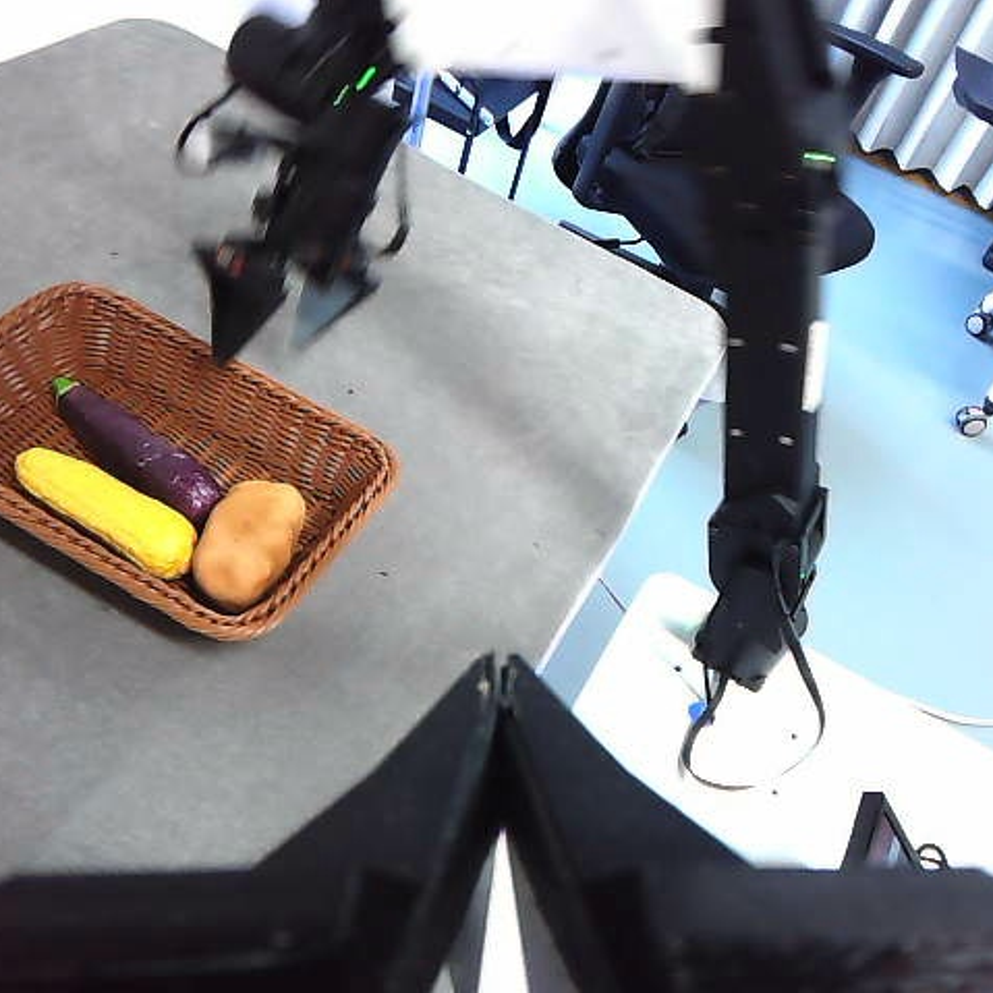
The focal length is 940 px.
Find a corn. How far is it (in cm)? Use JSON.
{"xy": [154, 535], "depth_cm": 56.4}
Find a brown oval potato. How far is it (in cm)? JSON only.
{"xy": [256, 525], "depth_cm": 58.8}
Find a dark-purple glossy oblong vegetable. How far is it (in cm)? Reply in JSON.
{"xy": [117, 438], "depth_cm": 63.4}
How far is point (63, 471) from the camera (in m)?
0.58
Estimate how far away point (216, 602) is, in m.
0.57
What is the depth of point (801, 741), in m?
0.66
